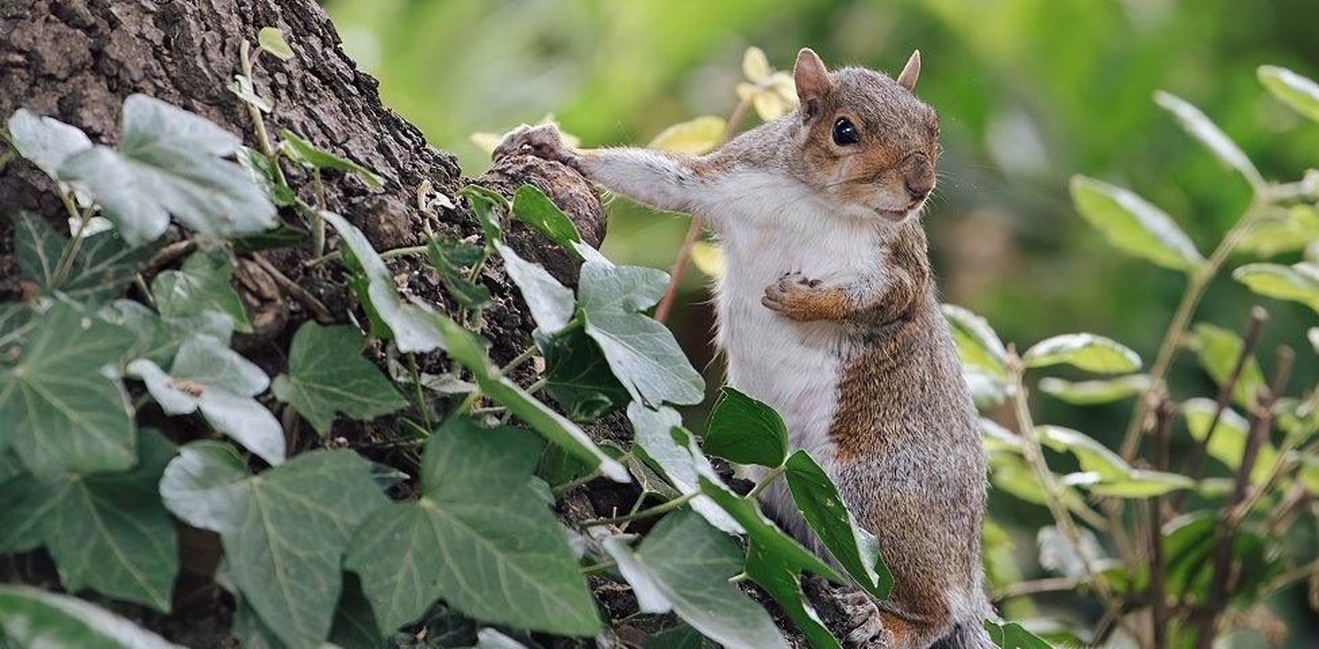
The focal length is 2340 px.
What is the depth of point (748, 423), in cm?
84.8
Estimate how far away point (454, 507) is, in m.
0.743
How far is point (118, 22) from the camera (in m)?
0.859
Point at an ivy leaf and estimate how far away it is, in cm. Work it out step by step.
Location: (473, 540)
Edge pixels: (387, 507), (598, 615)
Span in pixels = √((598 - 387)² + (615 - 507)²) = 237 px
True span ≈ 7.5 cm
Distance from the camera = focal length × true span / span in pixels = 2340 × 7.5 / 237 = 74.1 cm
